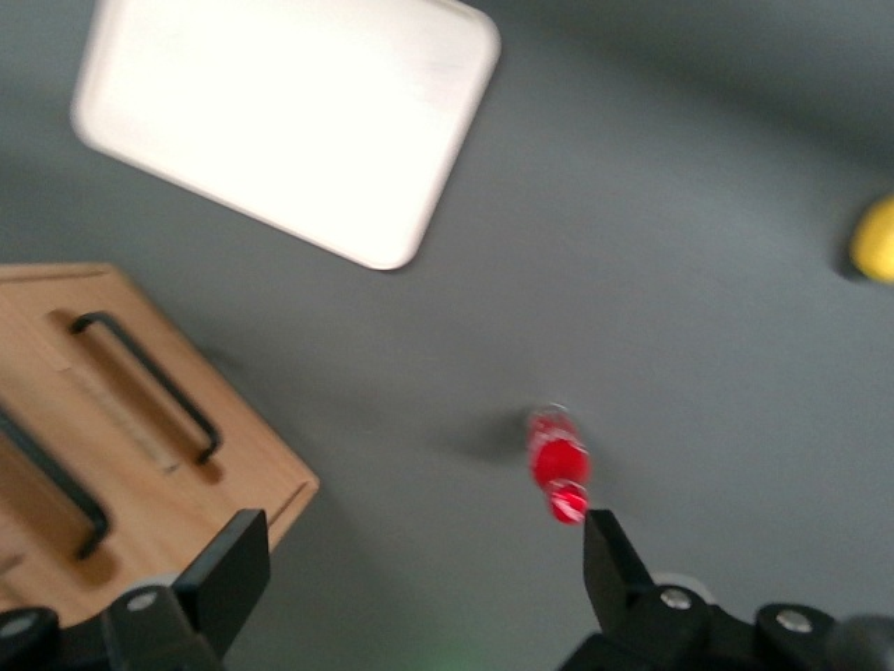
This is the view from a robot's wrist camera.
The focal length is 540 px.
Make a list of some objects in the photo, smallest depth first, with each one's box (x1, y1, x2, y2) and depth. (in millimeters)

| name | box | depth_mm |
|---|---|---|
| wooden drawer box | [0, 264, 318, 625] | 425 |
| red bottle | [528, 405, 589, 524] | 475 |
| white tray | [73, 0, 499, 268] | 548 |

